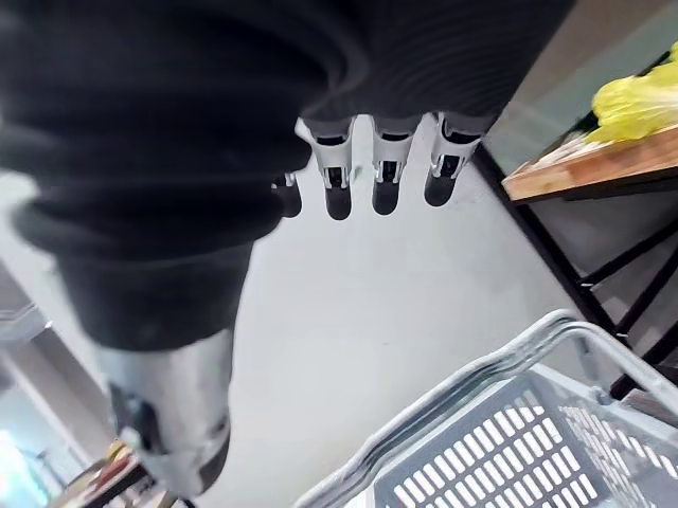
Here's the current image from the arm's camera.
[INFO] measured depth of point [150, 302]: 0.064 m
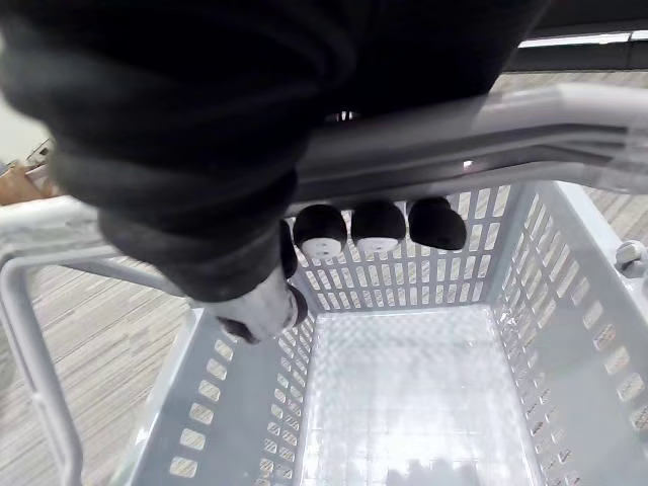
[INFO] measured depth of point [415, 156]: 0.070 m
